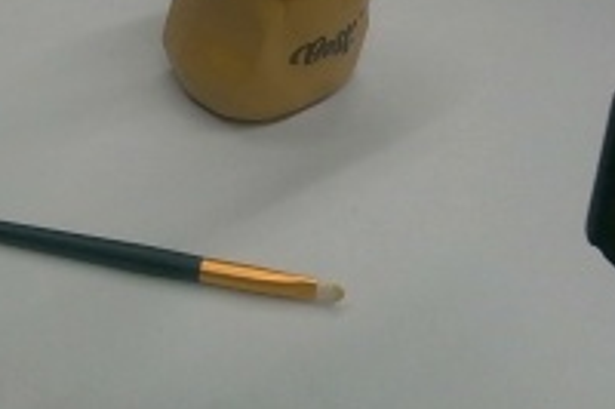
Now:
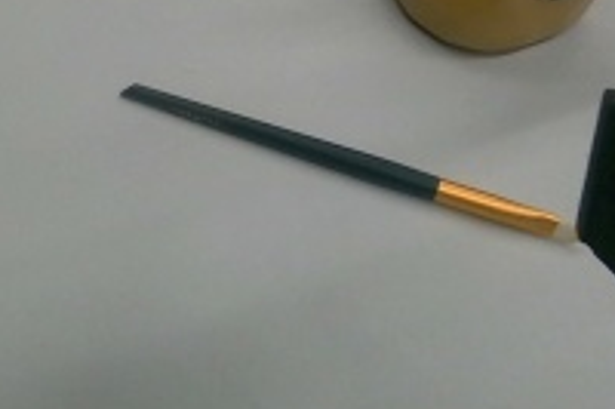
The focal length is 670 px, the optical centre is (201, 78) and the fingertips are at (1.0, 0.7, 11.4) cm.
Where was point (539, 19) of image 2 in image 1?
[302, 84]
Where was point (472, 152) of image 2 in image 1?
[235, 225]
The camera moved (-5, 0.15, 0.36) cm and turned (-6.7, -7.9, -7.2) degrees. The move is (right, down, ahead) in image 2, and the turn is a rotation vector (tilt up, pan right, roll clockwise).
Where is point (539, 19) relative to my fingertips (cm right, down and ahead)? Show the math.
Match in image 1: (302, 84)
Lens distortion: small
Without the rotation = (302, 84) rotated by (6.7, 7.9, 7.2) degrees = (403, 23)
Disparity in x = 403 - 539 = -136 px
Pixels from centre = 403 - 201 = 202 px
Depth = (focal length * move right - pixels from centre * move ahead) / disparity = (670 * (-5) - 202 * 0.36) / (-136) = (-3350 - 72.72) / (-136) = -3422.72 / (-136) = 25.2 cm
Right of the camera = (x - centre x) * depth / focal length = (539 - 201) * 25.2 / 670 = 12.7 cm
Down from the camera = (y - centre y) * depth / focal length = (19 - 78) * 25.2 / 670 = -2.2 cm
Offset = (right, down, depth) - fingertips = (12.7, -2.2, 25.2) - (1.0, 0.7, 11.4) = (11.7, -2.9, 13.8) cm
Between the fingers? no
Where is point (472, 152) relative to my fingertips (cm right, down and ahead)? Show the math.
Match in image 1: (235, 225)
Lens distortion: small
Without the rotation = (235, 225) rotated by (6.7, 7.9, 7.2) degrees = (313, 155)
Disparity in x = 313 - 472 = -159 px
Pixels from centre = 313 - 201 = 112 px
Depth = (focal length * move right - pixels from centre * move ahead) / disparity = (670 * (-5) - 112 * 0.36) / (-159) = (-3350 - 40.32) / (-159) = -3390.32 / (-159) = 21.3 cm
Right of the camera = (x - centre x) * depth / focal length = (472 - 201) * 21.3 / 670 = 8.6 cm
Down from the camera = (y - centre y) * depth / focal length = (152 - 78) * 21.3 / 670 = 2.4 cm
Offset = (right, down, depth) - fingertips = (8.6, 2.4, 21.3) - (1.0, 0.7, 11.4) = (7.6, 1.7, 9.9) cm
Between the fingers? no
